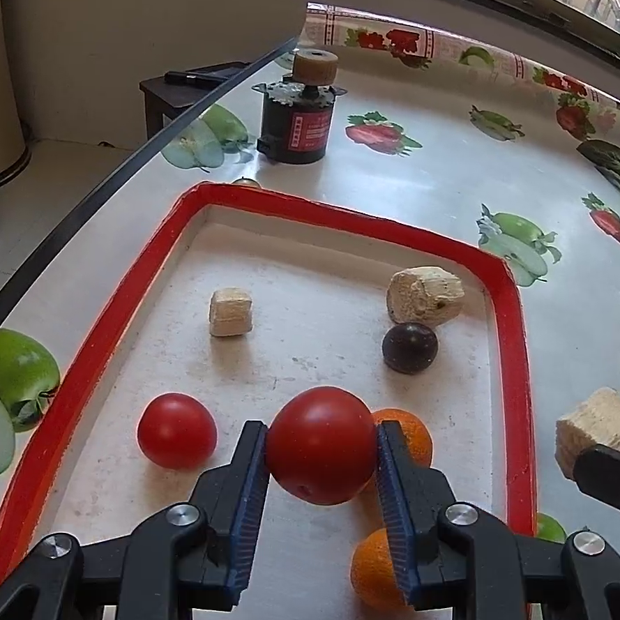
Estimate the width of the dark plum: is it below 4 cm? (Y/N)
Y
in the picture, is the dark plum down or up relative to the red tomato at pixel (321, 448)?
Up
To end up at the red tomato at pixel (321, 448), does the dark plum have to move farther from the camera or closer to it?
Closer
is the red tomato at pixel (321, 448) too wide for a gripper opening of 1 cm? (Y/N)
Y
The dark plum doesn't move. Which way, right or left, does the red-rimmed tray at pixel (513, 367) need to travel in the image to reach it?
Left
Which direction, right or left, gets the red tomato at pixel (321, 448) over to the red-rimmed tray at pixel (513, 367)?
Right
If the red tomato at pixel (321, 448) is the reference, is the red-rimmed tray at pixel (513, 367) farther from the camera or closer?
Farther
